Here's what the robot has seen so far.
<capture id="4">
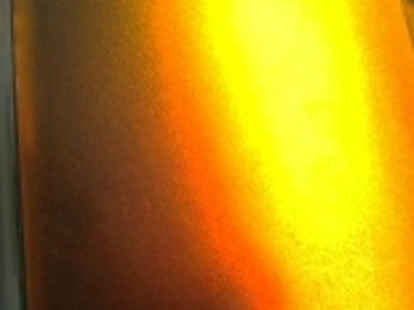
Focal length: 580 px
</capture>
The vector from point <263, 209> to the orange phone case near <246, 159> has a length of 8 mm.
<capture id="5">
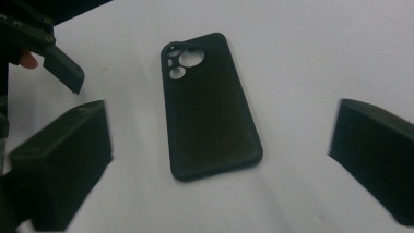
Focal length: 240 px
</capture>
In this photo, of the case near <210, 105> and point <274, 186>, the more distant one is the case near <210, 105>.
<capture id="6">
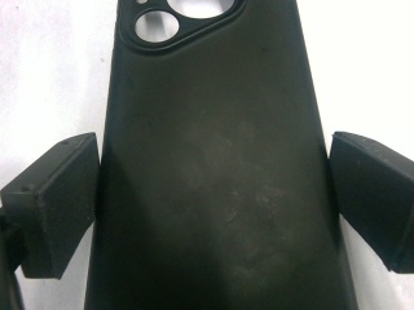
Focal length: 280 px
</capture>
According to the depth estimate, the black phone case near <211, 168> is 86 mm from the camera.
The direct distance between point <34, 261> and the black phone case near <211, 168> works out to 52 mm.
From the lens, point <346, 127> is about 113 mm away.
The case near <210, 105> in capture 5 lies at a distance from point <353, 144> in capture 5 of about 150 mm.
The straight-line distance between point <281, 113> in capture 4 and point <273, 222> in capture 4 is 17 mm.
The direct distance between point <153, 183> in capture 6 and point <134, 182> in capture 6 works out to 6 mm.
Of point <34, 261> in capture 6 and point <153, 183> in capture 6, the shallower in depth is point <34, 261> in capture 6.
